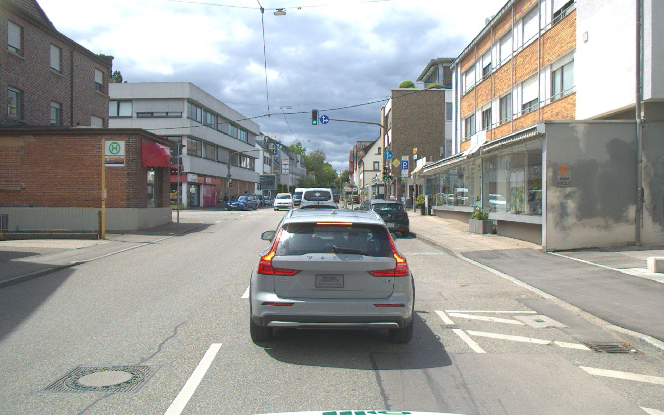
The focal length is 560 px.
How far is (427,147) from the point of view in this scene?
5324 centimetres

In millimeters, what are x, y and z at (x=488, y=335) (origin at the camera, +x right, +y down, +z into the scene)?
(1871, 1549, 6912)

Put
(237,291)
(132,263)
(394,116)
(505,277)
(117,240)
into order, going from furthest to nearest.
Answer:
(394,116), (117,240), (132,263), (505,277), (237,291)

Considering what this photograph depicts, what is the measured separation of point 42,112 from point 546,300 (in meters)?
27.8

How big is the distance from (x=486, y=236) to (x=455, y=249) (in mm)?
4134

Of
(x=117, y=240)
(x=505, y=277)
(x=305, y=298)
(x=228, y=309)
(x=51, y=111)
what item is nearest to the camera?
(x=305, y=298)

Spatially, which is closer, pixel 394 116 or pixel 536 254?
pixel 536 254

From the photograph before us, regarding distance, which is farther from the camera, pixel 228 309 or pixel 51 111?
pixel 51 111

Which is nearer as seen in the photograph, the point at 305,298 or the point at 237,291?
the point at 305,298

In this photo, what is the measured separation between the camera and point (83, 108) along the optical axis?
3356 centimetres

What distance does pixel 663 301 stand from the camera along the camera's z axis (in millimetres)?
8607

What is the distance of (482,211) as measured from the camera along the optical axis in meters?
22.0

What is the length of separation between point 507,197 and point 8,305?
1670 cm

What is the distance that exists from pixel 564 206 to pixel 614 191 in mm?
1442

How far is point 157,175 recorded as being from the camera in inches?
1092

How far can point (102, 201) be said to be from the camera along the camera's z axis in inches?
948

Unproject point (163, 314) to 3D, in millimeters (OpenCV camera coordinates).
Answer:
(-2433, 1478, 7816)

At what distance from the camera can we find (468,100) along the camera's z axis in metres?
34.8

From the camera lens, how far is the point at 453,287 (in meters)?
10.4

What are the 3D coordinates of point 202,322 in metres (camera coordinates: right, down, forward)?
(-1.77, 1.48, 7.31)

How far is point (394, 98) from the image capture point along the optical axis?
53277 millimetres

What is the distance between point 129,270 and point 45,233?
1304cm

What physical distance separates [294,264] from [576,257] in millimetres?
10337
